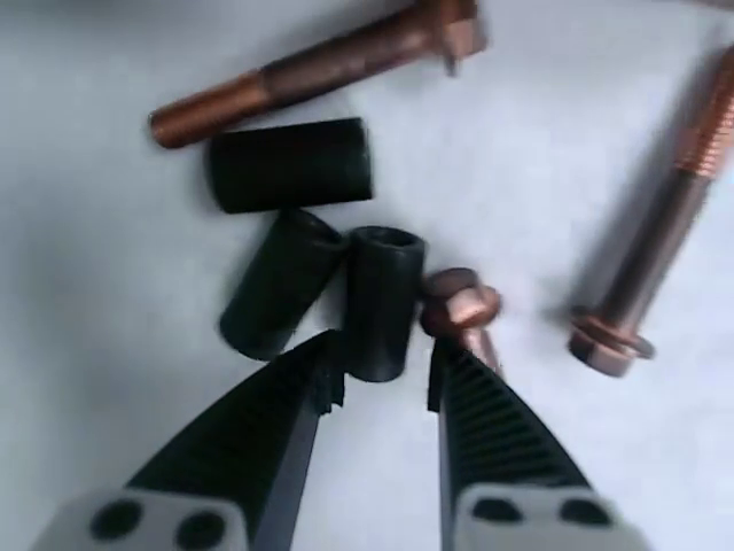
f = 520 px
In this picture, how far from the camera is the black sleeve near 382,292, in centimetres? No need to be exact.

13 cm

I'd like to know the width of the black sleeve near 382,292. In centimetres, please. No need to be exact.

2 cm

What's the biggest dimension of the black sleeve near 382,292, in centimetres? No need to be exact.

4 cm

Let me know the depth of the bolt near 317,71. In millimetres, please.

117 mm

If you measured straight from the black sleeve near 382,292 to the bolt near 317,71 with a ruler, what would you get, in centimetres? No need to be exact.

5 cm

